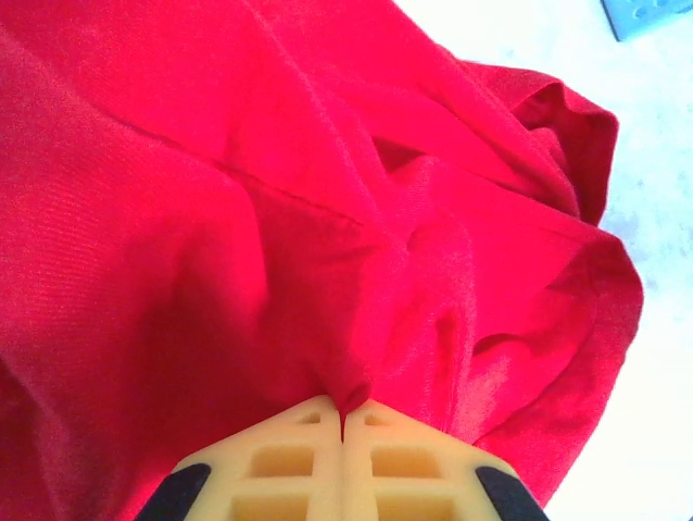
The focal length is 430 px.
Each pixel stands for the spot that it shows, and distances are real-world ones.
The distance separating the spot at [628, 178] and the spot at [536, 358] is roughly ten inches.
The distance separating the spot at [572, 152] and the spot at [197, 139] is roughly seven inches.
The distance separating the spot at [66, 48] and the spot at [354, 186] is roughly three inches.
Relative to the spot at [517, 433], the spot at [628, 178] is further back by seven inches.
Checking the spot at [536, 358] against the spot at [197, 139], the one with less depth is the spot at [197, 139].
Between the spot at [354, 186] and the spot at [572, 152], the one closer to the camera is the spot at [354, 186].
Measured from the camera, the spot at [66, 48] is four inches away.
